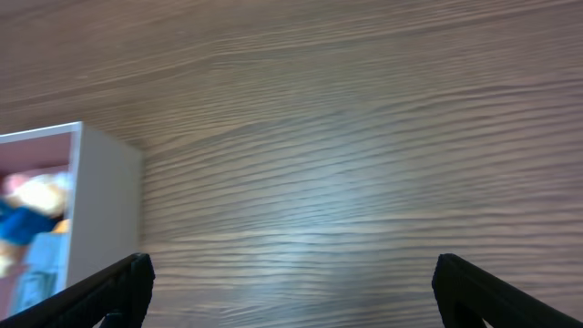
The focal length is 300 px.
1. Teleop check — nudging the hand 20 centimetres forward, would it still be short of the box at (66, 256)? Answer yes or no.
No.
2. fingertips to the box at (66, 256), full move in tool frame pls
The gripper should go 17.9 centimetres to the left, 9.5 centimetres down and 10.9 centimetres forward.
